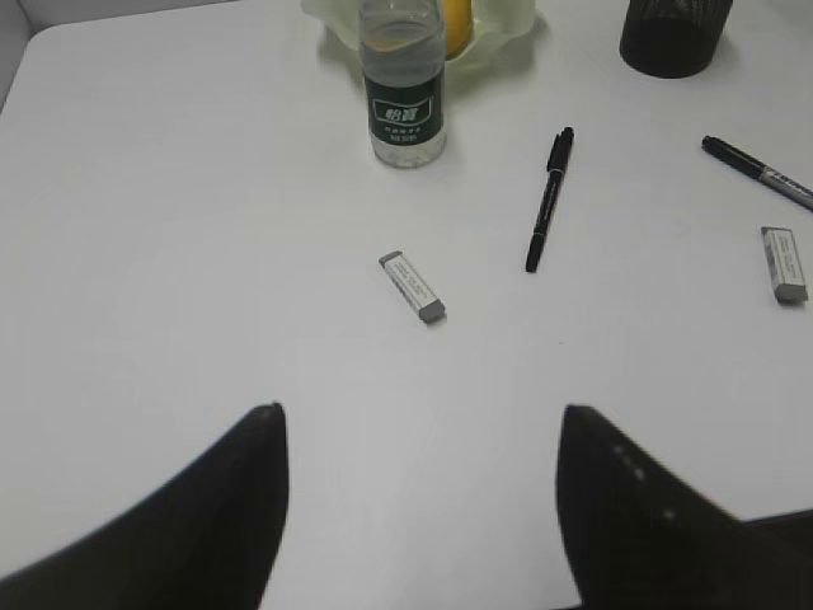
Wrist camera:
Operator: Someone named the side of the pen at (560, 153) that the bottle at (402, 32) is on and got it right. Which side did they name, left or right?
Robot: left
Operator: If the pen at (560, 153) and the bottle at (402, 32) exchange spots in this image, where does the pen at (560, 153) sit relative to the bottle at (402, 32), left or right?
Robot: left
